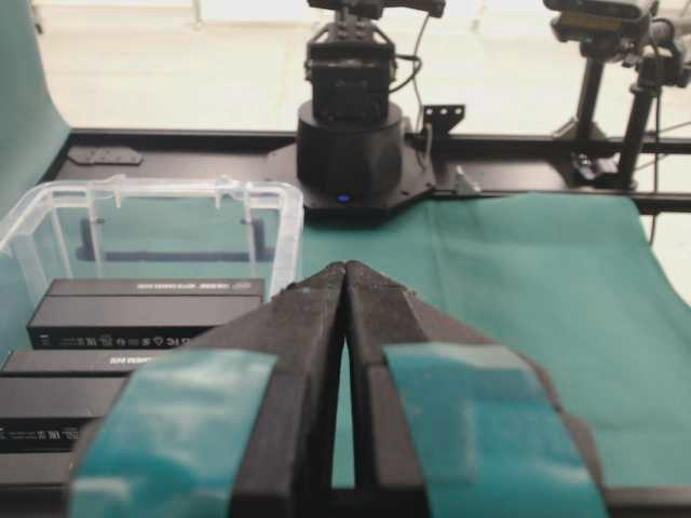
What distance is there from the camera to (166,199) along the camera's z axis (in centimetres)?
50.5

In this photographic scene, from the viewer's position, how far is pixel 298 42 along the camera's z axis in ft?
10.166

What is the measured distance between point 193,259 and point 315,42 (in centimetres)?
31.9

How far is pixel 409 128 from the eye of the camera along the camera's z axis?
0.890 metres

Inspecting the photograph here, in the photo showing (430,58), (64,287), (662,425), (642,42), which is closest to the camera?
(662,425)

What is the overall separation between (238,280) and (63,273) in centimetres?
12.9

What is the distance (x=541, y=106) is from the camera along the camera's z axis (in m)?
2.509

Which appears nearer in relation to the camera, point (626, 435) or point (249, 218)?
point (626, 435)

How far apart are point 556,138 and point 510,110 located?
165.6 cm

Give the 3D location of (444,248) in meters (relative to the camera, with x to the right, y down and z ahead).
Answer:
(0.114, -0.006, 0.709)

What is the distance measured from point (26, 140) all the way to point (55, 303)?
421mm

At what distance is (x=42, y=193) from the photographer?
1.556 ft

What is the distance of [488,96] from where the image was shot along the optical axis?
8.481 feet

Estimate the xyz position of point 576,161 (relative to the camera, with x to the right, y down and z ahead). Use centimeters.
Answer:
(30.5, -11.7, 86.5)

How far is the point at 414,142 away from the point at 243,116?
1.606 metres

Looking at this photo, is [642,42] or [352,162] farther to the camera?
[352,162]

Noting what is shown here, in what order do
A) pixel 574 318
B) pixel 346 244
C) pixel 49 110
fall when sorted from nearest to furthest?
pixel 574 318, pixel 346 244, pixel 49 110

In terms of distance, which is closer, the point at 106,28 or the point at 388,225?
the point at 388,225

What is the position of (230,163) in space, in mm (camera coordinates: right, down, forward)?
(-131, -115, 867)

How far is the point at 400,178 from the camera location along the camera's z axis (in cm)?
79.2

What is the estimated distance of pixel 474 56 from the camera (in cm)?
298.8

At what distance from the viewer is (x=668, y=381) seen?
9.2 centimetres

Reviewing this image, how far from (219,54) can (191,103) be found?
553mm
